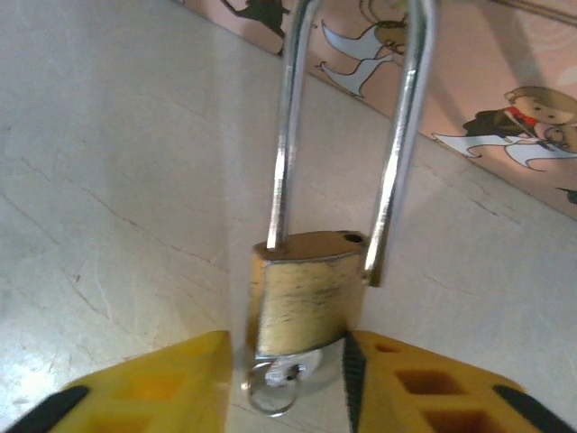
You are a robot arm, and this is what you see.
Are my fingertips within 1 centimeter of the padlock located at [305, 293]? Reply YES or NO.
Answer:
NO
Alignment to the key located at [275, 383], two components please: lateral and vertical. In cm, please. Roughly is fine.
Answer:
left by 0, then down by 1
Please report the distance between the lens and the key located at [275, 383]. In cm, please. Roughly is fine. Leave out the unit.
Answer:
9
